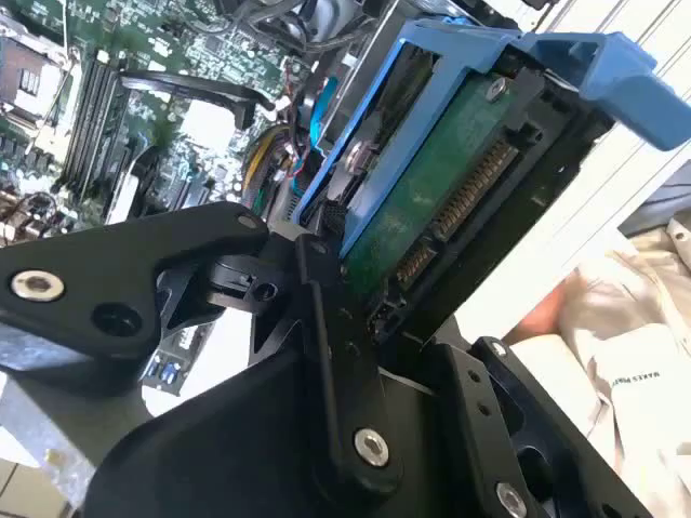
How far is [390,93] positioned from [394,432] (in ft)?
0.400

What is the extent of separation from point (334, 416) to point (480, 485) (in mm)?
26

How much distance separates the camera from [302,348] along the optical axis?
0.084 metres

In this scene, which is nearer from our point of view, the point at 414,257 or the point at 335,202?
the point at 414,257

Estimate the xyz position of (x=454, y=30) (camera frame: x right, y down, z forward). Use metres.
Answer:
(0.031, -0.066, 0.122)

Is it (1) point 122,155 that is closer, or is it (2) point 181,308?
(2) point 181,308

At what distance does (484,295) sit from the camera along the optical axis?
54.9 centimetres

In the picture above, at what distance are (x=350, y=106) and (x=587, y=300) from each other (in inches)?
19.80

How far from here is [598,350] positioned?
0.606m

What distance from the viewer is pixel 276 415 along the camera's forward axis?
6.9cm

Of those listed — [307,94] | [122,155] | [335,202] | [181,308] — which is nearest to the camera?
[181,308]

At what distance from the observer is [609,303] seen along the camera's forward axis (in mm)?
606

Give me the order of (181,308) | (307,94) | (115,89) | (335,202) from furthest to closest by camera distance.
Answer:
1. (115,89)
2. (307,94)
3. (335,202)
4. (181,308)

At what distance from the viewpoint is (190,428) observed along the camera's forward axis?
0.197 ft

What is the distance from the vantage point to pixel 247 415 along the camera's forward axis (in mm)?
66

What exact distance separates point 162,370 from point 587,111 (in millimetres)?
446

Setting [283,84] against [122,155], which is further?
[122,155]

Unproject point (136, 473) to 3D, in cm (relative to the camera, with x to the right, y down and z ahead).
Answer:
(-2.6, 2.6, 5.2)

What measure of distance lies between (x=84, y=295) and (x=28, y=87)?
43.7 cm

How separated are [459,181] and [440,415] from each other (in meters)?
0.050

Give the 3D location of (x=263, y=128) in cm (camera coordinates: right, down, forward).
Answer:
(-7.9, -12.5, 40.8)

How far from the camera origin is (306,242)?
11.1cm

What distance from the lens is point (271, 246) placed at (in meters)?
0.111
